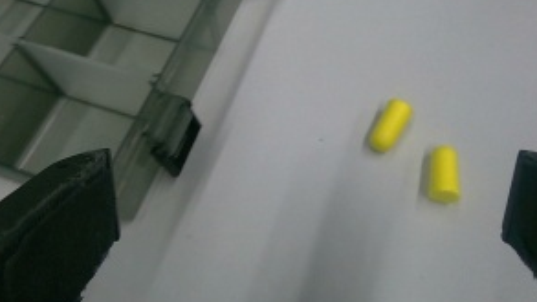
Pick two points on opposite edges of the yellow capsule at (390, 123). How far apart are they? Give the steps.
Actual span ≈ 2.7 cm
Edge pixels: (375, 150), (404, 101)
Apparent span = √((404 − 375)² + (150 − 101)²) = 57 px
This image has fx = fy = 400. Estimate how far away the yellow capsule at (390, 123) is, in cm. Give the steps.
Depth = focal length × actual span ÷ apparent span = 400 × 2.7 ÷ 57 = 18.9 cm
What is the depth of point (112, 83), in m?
0.165
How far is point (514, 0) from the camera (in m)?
0.227
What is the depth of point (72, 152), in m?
0.185
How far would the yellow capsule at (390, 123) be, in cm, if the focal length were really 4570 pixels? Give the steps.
Depth = focal length × actual span ÷ apparent span = 4570 × 2.7 ÷ 57 = 216.5 cm
